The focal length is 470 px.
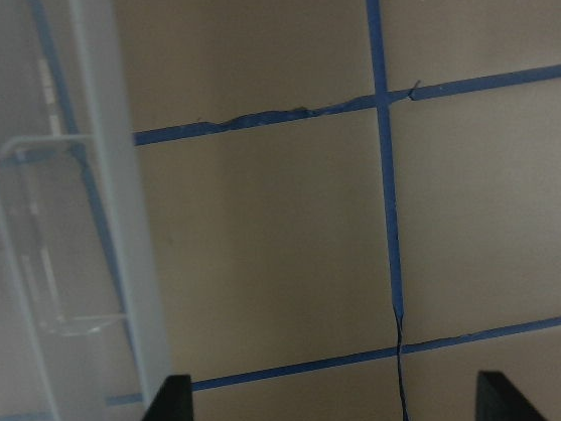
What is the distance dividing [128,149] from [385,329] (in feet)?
0.91

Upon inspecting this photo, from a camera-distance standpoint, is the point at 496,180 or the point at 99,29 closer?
the point at 99,29

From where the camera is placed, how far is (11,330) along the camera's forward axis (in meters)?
0.42

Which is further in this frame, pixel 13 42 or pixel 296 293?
pixel 296 293

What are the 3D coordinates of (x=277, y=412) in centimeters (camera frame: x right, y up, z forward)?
(-0.3, -19.9, 45.9)

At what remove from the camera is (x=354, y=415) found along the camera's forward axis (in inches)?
18.27

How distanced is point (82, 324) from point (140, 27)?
0.26 metres

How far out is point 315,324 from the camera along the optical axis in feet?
1.41

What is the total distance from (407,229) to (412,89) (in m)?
0.12

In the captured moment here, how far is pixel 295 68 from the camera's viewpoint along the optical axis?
0.35 m

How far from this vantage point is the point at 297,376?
44.6cm

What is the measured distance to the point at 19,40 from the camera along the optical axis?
34.2 cm

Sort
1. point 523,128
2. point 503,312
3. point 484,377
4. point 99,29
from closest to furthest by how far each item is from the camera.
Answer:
point 484,377 < point 99,29 < point 523,128 < point 503,312

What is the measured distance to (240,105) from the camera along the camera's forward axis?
0.36 m

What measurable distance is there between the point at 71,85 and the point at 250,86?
5.22 inches

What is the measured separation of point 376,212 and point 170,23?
0.22 m

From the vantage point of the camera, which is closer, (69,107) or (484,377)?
(484,377)

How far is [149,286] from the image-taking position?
1.342 ft

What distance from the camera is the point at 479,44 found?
1.161ft

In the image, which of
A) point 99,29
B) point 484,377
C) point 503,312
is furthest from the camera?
point 503,312

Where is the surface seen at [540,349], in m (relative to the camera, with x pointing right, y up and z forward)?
(0.258, -0.139, 0.450)

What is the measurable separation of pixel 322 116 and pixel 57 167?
212 millimetres

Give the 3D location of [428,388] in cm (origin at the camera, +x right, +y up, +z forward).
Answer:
(14.8, -17.8, 45.8)
